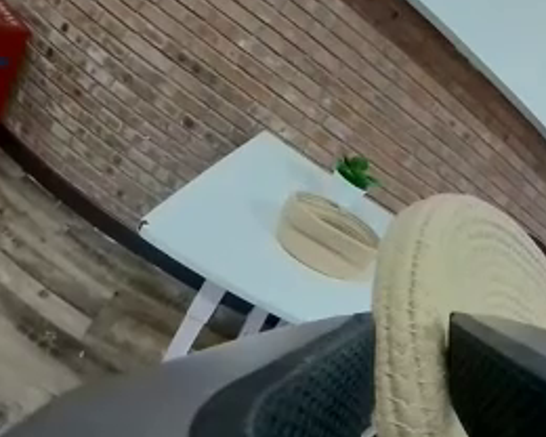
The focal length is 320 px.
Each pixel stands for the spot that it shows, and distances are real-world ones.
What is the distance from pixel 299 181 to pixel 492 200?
90.8cm

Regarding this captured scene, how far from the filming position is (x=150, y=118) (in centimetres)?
122.8

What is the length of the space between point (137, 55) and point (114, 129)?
294mm

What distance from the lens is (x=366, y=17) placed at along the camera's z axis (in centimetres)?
95.6

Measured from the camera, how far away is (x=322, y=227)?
560 mm

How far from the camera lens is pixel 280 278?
1.726 feet

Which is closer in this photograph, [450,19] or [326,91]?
[450,19]

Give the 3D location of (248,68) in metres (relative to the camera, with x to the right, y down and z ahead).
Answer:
(-0.112, -0.523, 1.098)

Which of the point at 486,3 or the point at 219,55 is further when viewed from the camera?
the point at 219,55

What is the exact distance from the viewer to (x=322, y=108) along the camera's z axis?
1.116 meters

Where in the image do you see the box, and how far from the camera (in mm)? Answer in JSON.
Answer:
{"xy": [328, 232], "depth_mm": 559}

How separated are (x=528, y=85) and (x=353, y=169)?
770mm

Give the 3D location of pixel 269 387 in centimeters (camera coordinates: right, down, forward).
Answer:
(-0.3, 4.0, 7.6)

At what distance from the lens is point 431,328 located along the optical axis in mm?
107

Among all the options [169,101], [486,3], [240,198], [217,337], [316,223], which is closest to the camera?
[316,223]

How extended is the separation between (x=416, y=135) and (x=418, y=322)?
1.166 m

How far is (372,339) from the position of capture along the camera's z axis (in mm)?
112

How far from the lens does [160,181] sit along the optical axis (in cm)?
132.9
